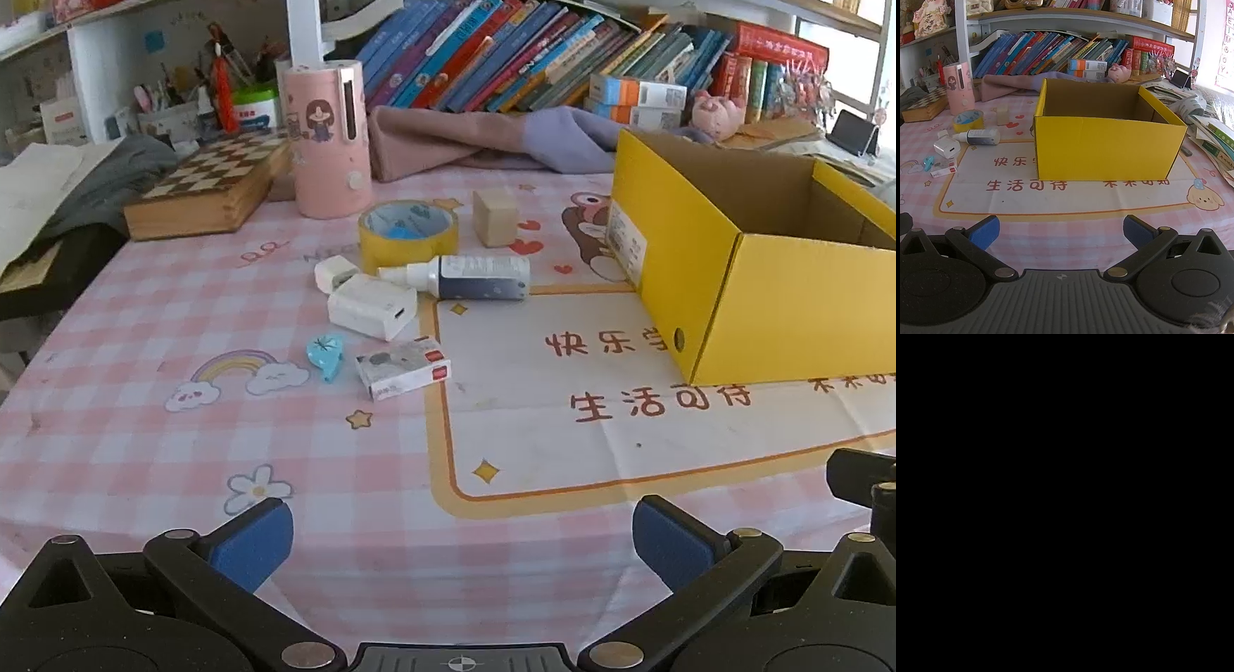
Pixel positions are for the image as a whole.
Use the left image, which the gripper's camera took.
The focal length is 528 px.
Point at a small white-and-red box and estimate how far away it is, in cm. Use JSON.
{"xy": [403, 369], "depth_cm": 32.7}
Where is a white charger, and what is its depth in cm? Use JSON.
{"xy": [371, 306], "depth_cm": 36.1}
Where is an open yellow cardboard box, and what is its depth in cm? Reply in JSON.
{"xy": [808, 305], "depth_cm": 29.9}
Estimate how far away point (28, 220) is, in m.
0.477
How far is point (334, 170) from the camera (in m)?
0.498
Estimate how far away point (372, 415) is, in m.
0.317
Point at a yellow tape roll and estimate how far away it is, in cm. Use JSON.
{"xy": [408, 232], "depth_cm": 44.7}
